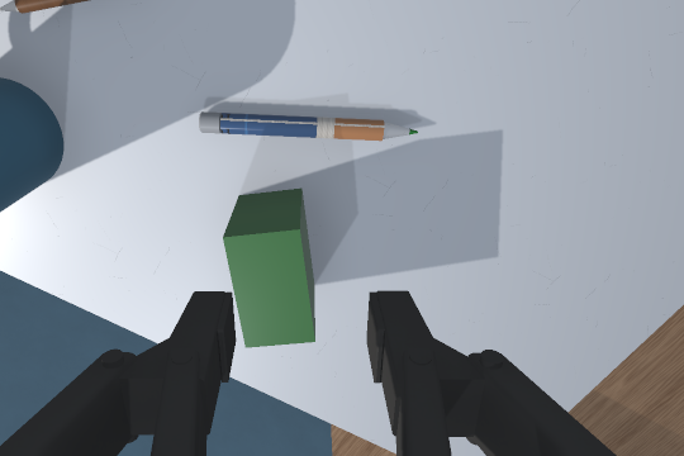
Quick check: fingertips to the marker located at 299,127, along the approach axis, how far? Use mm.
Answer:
219 millimetres in the pointing direction.
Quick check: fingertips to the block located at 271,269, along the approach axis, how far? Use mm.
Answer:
157 millimetres in the pointing direction.
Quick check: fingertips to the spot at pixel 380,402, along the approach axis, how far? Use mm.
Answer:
224 millimetres in the pointing direction.
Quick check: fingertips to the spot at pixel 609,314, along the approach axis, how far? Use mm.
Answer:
224 millimetres in the pointing direction.
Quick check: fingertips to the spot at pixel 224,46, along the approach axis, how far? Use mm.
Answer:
236 millimetres in the pointing direction.
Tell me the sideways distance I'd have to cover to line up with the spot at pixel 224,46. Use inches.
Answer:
It comes to 2 inches left.
